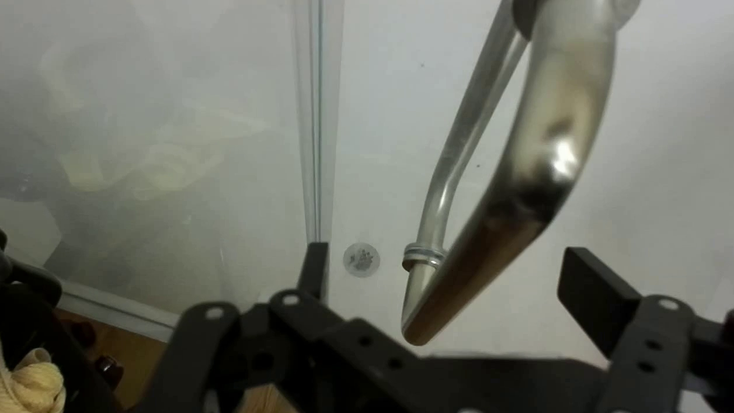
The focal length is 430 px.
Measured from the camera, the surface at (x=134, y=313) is 113.5 cm away.
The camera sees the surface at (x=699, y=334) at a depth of 11.1 cm.
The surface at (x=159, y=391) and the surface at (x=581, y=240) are 138.0 cm apart.
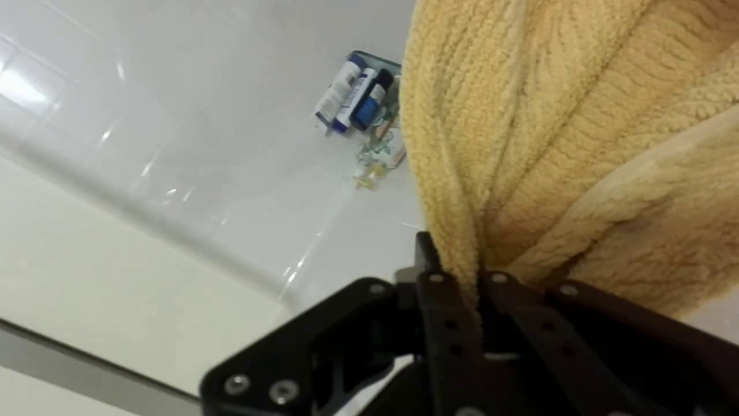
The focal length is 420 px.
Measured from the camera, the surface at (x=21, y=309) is 101.2 cm away.
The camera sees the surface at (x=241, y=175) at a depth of 111.7 cm.
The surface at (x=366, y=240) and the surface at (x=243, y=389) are 102.8 cm apart.
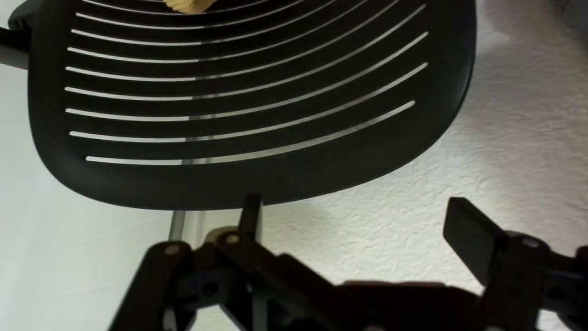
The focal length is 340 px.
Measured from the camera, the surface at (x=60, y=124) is 38.7 cm away.
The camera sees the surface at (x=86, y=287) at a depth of 67.3 cm.
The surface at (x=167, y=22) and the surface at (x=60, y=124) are 19.1 cm apart.
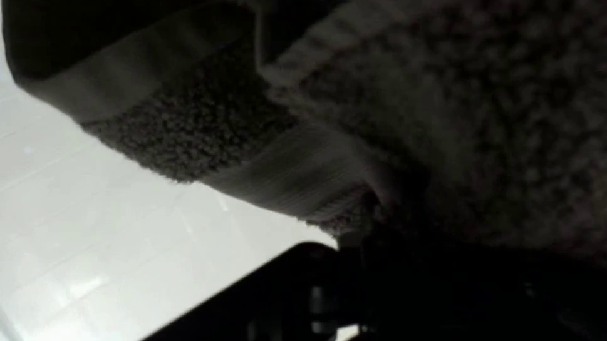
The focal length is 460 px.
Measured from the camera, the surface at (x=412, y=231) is 12.6 cm away.
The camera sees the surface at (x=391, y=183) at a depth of 12.4 cm.
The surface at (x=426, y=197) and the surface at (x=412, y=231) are 1.1 cm apart.
